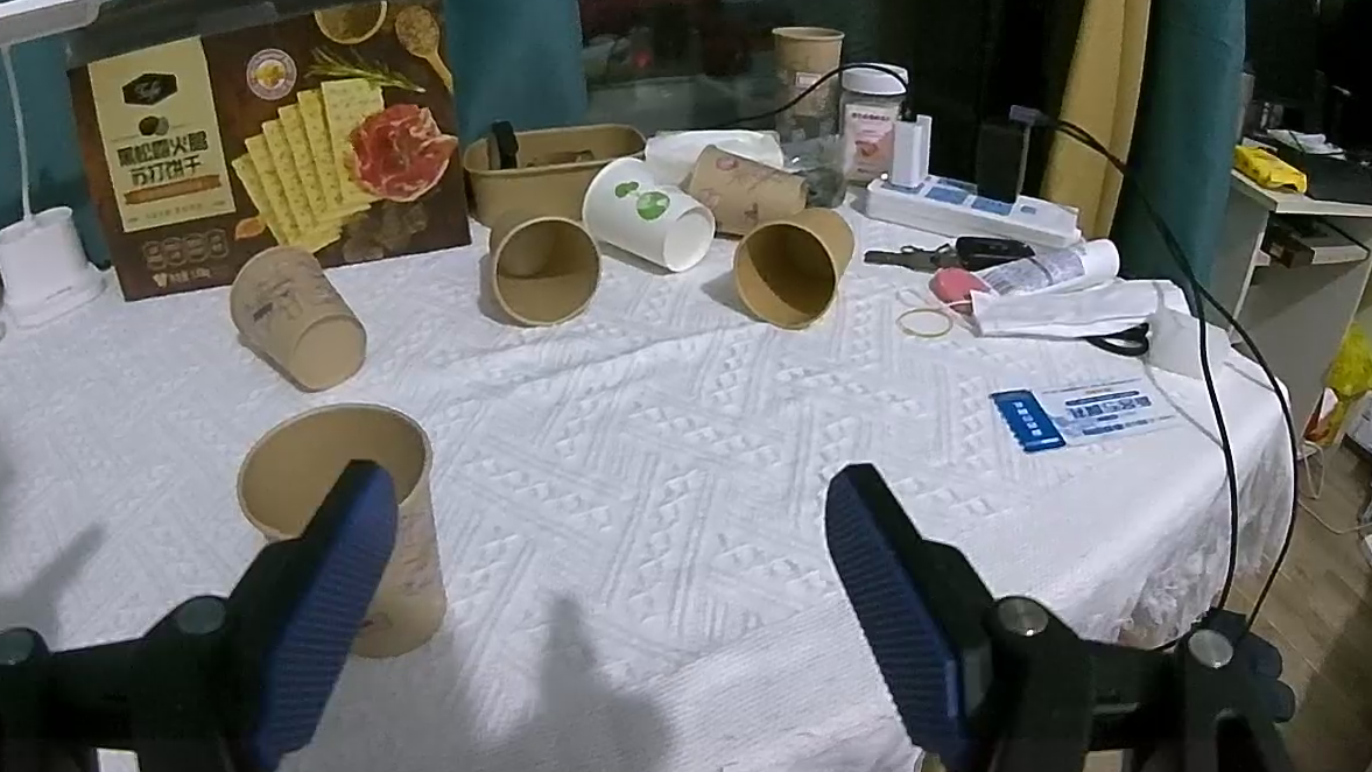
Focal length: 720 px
> Tell me the width of the white cup at (631, 211) in the real world. Use a full sentence.
To fit around the white cup at (631, 211), the fingers should spread 2.3 inches.
> length the white cup at (631, 211) please
Use a full sentence.
The object referred to as the white cup at (631, 211) is roughly 4.0 inches long.
> Please tell me the depth of the brown paper cup at (288, 311) as seen from the camera. Use a full sentence.
The distance between the lens and the brown paper cup at (288, 311) is 16.0 inches.
